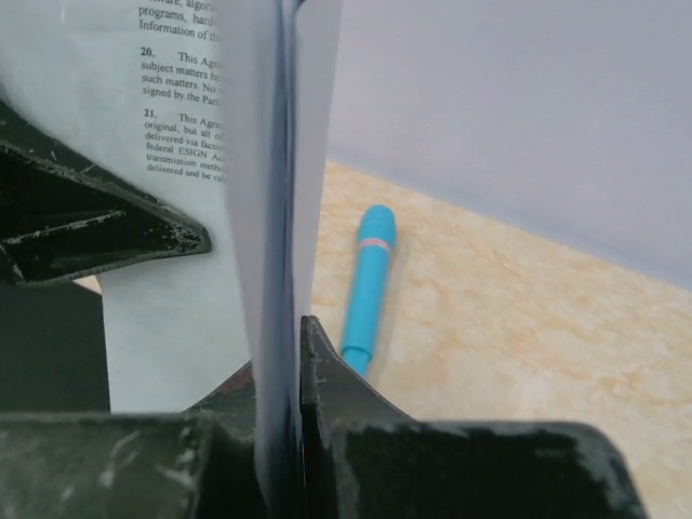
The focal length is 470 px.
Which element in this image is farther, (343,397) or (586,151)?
(586,151)

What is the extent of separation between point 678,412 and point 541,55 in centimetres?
36.8

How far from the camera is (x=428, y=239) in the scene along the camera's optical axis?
1.918 feet

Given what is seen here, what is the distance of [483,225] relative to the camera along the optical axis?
0.61 metres

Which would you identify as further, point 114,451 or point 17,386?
point 17,386

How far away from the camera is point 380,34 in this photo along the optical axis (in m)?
0.57

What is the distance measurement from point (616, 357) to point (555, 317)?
0.217 feet

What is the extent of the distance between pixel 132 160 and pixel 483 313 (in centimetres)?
41.1

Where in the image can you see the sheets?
[269, 195]

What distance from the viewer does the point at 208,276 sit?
0.21 metres

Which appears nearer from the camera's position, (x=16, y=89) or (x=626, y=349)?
(x=16, y=89)

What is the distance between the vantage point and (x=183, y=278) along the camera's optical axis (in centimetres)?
20.7

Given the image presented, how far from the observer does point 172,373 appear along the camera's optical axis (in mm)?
235

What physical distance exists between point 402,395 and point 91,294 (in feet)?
1.12

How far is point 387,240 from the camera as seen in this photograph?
1.723 feet

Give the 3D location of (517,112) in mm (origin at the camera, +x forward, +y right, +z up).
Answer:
(548, 194, 167)

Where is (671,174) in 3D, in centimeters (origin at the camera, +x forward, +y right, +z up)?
(50.8, 33.8, 8.8)

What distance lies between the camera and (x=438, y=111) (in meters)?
0.59
